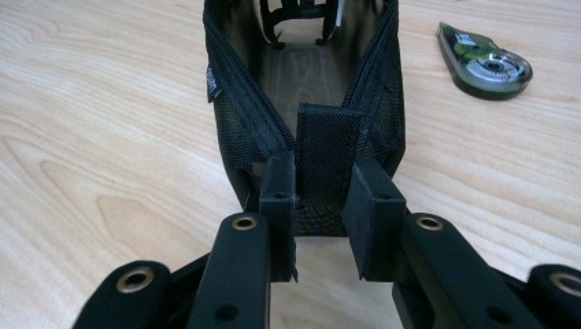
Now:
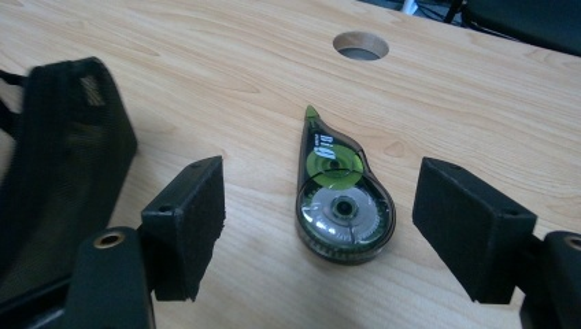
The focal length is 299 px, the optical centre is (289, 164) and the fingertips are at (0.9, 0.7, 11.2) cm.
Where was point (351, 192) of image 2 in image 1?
[495, 58]
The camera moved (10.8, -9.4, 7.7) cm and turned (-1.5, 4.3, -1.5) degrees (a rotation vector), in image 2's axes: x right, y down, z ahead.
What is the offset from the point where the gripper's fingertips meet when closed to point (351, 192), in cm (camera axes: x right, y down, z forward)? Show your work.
In image 1: (495, 58)
Lens distortion: small
Without the rotation = (495, 58) rotated by (1.5, -4.3, 1.5) degrees = (468, 59)
Parallax in y = 59 − 192 = -133 px
Pixels from centre = 59 − 164 = -105 px
Depth = (focal length × move down − pixels from centre × move ahead) ÷ parallax = (299 × (-9.4) − (-105) × 7.7) ÷ (-133) = (-2810.6 − (-808.5)) ÷ (-133) = -2002.1 ÷ (-133) = 15.1 cm
Right of the camera = (x − centre x) × depth ÷ focal length = (351 − 289) × 15.1 ÷ 299 = 3.1 cm
Down from the camera = (y − centre y) × depth ÷ focal length = (192 − 164) × 15.1 ÷ 299 = 1.4 cm
Offset = (right, down, depth) − fingertips = (3.1, 1.4, 15.1) − (0.9, 0.7, 11.2) = (2.2, 0.7, 3.9) cm
Would the fingertips close on that exact spot? no
